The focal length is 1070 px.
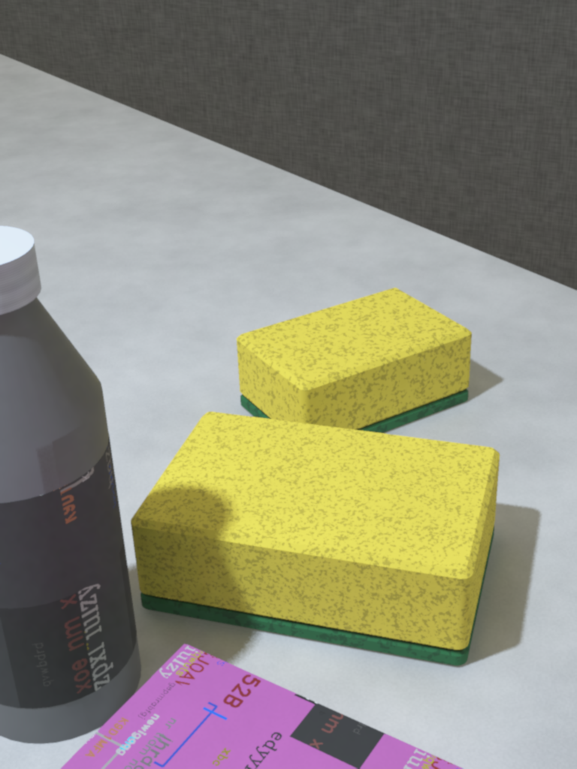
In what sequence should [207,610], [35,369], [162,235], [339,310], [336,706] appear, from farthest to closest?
[162,235]
[339,310]
[207,610]
[336,706]
[35,369]

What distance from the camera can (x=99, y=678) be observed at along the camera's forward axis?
0.32 m

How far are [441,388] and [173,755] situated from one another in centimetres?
24.3

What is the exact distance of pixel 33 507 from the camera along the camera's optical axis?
11.19 inches

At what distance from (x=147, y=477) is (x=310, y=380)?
7.9 cm

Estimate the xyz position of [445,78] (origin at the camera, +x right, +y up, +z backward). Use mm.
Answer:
(380, 742, -2604)

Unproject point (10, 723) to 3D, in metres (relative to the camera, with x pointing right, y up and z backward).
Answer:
(-0.084, -0.102, -0.323)

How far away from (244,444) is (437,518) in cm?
8.1

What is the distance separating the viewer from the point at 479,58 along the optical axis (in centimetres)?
254.5

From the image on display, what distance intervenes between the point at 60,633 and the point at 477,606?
0.14 meters

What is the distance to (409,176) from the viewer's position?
2.77m

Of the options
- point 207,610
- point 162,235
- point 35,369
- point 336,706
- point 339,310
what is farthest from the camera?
point 162,235

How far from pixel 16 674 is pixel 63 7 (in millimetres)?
2963

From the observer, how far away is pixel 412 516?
0.35m

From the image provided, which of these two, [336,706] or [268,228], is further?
[268,228]

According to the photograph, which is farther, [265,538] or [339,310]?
[339,310]

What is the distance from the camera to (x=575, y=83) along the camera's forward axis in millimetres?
2473

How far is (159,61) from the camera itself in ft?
9.63

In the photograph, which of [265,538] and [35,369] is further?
[265,538]

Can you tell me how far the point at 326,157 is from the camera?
284.7cm

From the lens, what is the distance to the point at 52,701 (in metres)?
0.32

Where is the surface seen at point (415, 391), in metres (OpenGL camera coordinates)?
(0.056, -0.003, -0.469)

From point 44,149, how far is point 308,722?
657mm
